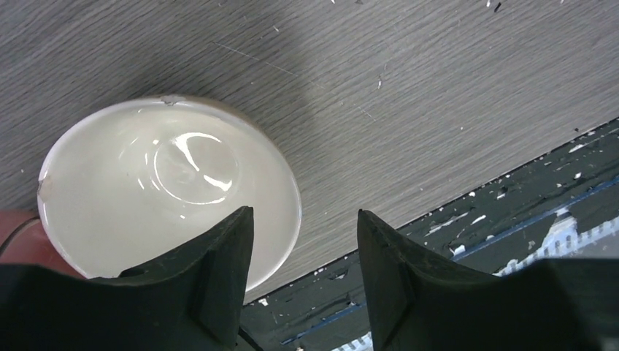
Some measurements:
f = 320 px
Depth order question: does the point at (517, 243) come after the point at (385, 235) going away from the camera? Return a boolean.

true

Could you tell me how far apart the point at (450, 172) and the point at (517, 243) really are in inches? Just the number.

4.5

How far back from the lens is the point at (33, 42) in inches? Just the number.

6.3

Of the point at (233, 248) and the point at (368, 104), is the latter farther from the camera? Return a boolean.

true

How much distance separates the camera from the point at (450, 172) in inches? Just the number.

9.4

